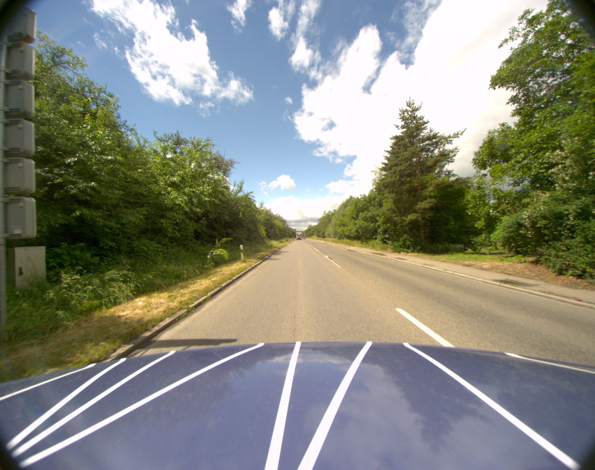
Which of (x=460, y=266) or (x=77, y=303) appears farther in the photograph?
(x=460, y=266)

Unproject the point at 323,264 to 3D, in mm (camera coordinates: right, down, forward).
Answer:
(1486, 1711, 12027)

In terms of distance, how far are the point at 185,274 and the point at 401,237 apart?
1707 centimetres

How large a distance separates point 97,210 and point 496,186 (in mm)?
17854

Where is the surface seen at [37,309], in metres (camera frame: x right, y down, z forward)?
(-4.67, 1.34, 3.79)

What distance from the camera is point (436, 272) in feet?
31.0

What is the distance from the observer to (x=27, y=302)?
435cm

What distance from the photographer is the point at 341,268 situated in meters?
10.3

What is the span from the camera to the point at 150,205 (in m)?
9.89

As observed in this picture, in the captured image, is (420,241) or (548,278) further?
(420,241)

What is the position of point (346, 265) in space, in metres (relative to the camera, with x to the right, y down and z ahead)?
(2.68, 1.69, 11.36)

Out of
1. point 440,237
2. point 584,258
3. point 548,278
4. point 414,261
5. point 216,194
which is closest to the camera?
point 584,258

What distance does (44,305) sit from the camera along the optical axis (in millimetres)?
4078

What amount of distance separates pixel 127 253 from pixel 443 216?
74.3 ft

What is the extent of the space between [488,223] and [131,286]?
19251mm

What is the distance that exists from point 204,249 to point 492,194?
57.8 feet

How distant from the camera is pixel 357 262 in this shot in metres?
12.8

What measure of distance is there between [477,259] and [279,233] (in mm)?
49860

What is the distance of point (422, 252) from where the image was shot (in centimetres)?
1644

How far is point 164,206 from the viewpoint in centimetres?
1047

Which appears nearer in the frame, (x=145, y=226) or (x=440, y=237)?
(x=145, y=226)

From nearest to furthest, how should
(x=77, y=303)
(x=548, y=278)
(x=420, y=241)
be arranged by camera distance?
(x=77, y=303)
(x=548, y=278)
(x=420, y=241)

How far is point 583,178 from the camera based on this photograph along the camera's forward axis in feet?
19.7
